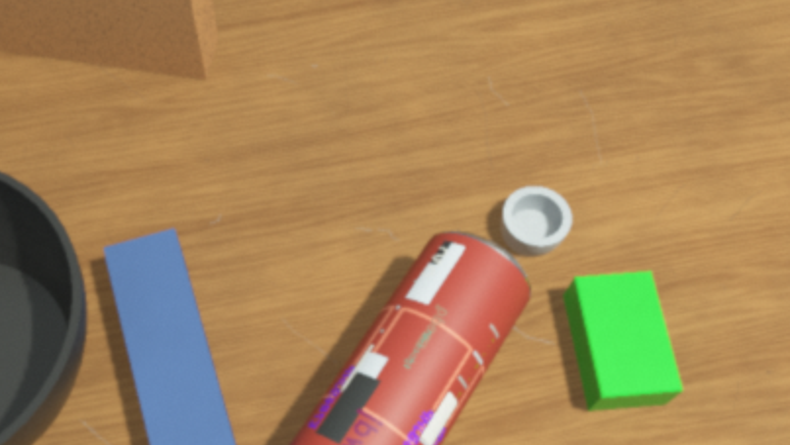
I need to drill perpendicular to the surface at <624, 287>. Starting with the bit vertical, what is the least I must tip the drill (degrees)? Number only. 0
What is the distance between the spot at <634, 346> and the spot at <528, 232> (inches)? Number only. 3.2
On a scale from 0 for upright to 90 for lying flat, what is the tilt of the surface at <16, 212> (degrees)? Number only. 13
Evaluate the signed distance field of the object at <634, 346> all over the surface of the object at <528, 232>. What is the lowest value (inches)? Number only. 0.8
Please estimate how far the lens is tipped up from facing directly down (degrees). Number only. 30
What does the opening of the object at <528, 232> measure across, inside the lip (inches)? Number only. 1.0
